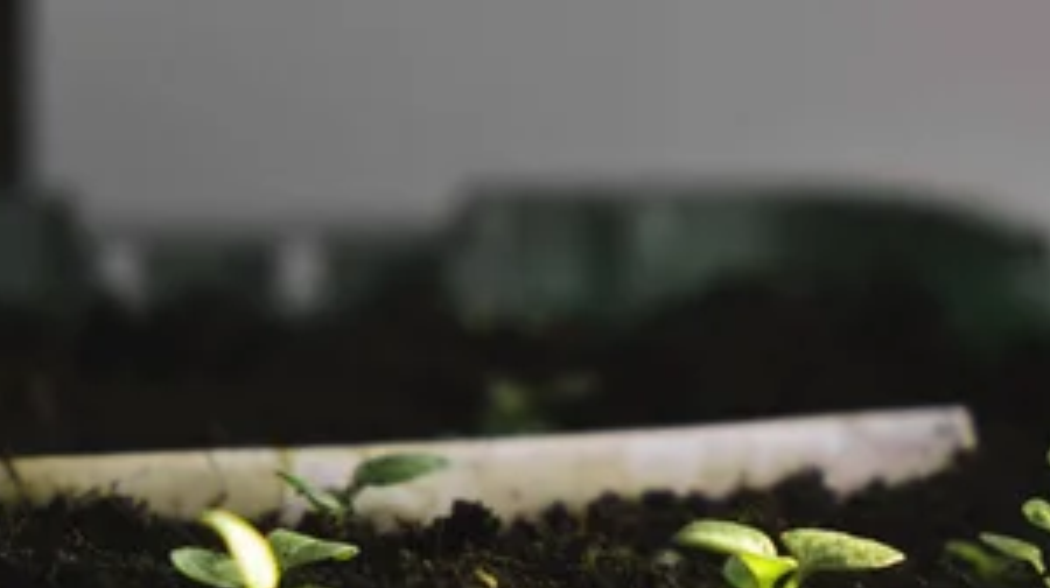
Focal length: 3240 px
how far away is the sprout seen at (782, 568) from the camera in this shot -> 0.316 meters.
